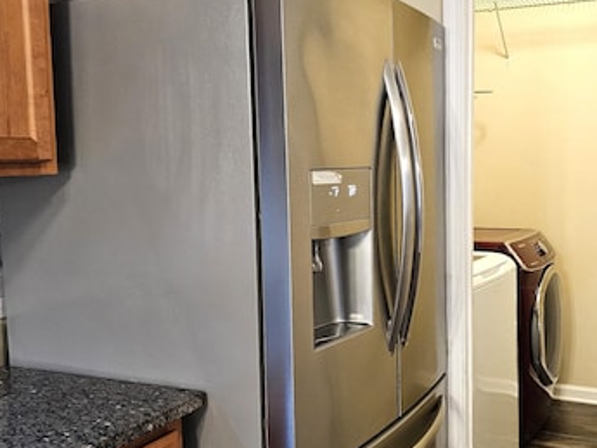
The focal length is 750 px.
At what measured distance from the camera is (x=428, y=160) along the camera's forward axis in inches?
79.1

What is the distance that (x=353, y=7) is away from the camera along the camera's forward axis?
1631mm

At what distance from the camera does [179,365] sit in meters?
1.62

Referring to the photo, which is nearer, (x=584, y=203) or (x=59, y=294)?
(x=59, y=294)

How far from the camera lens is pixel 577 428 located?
368cm

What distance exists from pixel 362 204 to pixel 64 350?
76 centimetres

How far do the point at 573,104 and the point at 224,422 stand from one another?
307 cm

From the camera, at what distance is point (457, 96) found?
218 centimetres

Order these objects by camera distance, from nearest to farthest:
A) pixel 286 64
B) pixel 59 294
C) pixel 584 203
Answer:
pixel 286 64, pixel 59 294, pixel 584 203

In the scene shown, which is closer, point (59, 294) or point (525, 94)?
point (59, 294)

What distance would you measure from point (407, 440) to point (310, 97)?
95 centimetres

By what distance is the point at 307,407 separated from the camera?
1.51 metres

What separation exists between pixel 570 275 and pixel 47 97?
3215 mm

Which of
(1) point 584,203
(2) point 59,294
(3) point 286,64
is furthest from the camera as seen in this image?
(1) point 584,203

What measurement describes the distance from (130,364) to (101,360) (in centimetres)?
8

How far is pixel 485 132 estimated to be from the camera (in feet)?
13.8

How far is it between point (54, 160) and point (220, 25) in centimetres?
45

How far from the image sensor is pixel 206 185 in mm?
1536

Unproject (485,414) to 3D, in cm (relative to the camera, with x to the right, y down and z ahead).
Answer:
(66, 67, 257)

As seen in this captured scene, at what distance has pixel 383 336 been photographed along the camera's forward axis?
176cm

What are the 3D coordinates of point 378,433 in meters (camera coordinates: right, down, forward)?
(0.19, 0.50, 1.75)

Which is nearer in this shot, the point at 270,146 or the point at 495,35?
the point at 270,146

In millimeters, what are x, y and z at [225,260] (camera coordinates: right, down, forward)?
(-143, 74, 1529)
